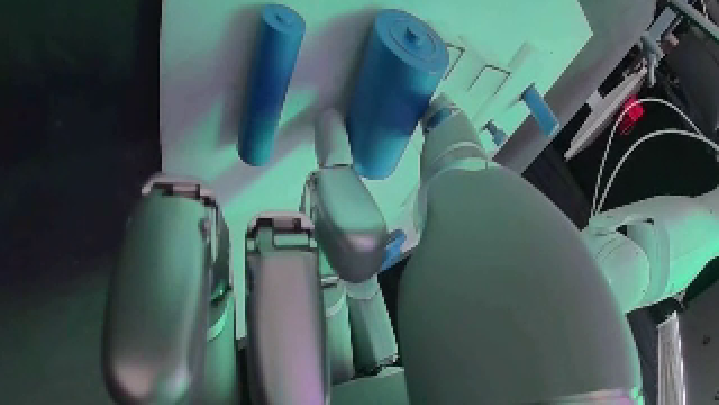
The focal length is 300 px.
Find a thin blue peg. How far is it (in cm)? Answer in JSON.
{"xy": [266, 84], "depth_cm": 8.7}
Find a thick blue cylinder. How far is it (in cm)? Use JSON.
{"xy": [392, 93], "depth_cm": 11.2}
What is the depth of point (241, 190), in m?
0.139
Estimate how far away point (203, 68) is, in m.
0.084
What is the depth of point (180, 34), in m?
0.071
